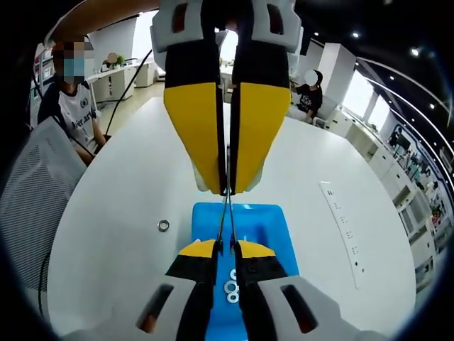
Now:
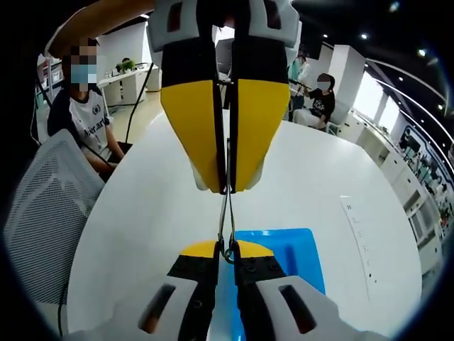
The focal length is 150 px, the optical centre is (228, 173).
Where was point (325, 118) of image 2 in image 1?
[312, 113]
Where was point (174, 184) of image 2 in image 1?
[150, 166]
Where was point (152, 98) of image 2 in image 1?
[140, 94]
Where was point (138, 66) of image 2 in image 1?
[128, 62]
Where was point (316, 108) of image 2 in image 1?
[303, 103]
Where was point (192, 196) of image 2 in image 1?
[165, 176]
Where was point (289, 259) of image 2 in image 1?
[261, 240]
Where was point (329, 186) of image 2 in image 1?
[308, 172]
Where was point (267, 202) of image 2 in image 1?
hidden
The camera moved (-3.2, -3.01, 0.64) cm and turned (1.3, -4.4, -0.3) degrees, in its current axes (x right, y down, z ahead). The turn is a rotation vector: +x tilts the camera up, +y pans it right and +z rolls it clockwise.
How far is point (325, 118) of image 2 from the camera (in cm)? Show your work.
Same point in image 1: (312, 113)
Lens distortion: too large to triangulate
Depth by eye ≈ 159.5 cm
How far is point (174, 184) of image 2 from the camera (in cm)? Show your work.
Same point in image 1: (150, 166)
Lens distortion: too large to triangulate
Depth by eye ≈ 28.1 cm
